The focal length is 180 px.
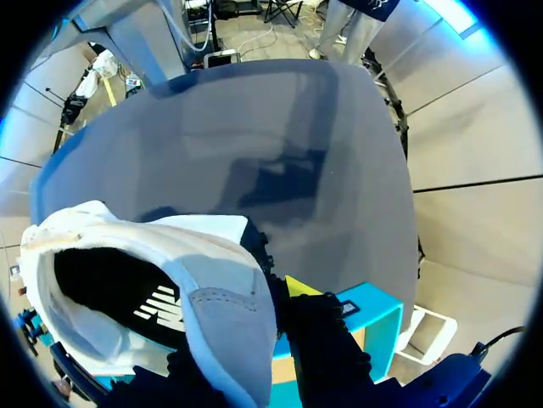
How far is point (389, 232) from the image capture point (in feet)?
1.322

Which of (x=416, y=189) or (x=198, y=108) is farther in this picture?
(x=416, y=189)

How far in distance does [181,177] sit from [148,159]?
0.345ft

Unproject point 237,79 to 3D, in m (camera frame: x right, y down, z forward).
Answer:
(-0.083, -0.326, 0.366)

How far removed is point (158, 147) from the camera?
34.1cm

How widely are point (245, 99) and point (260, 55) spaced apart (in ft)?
4.411

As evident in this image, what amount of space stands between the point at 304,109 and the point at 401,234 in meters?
0.431

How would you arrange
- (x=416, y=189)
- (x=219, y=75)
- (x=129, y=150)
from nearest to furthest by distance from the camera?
(x=129, y=150) < (x=219, y=75) < (x=416, y=189)

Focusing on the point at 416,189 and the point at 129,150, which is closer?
the point at 129,150

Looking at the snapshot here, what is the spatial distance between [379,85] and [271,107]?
180.1cm

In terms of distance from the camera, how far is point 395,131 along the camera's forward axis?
41.9cm

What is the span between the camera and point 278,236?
368mm

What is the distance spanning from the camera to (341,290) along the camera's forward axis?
1.254 feet

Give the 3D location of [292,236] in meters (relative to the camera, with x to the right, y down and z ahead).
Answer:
(0.047, 0.060, 0.371)

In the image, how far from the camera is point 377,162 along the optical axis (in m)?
0.404

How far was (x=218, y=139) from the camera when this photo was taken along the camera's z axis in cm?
35.8

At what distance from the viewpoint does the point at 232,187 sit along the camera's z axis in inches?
14.14

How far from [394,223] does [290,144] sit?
347 mm

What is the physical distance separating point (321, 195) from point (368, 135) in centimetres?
22.7

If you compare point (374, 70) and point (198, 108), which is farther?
point (374, 70)

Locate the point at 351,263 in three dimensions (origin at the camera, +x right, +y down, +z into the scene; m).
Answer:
(0.197, 0.132, 0.386)

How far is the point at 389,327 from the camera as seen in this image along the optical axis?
282mm

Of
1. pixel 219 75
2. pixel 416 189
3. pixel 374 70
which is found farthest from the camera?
pixel 374 70
